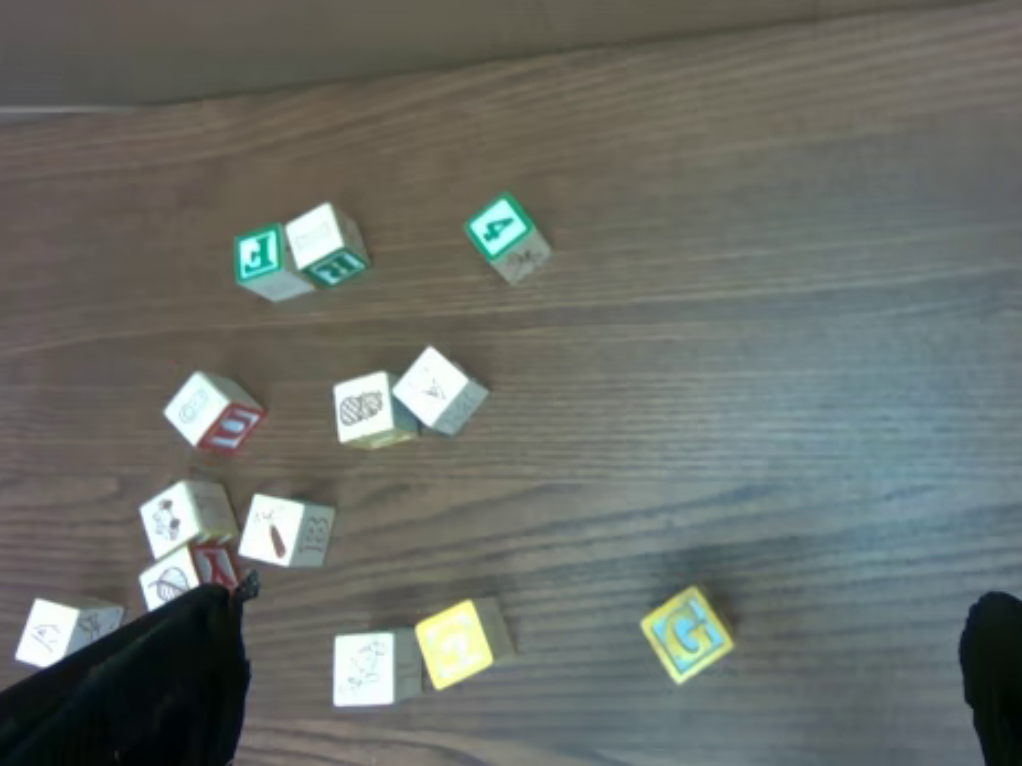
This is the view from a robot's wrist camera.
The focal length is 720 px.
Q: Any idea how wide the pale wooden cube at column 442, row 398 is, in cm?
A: Roughly 3.9 centimetres
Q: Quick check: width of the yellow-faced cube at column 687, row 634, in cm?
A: Roughly 3.0 centimetres
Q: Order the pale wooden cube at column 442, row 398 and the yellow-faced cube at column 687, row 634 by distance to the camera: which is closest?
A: The yellow-faced cube
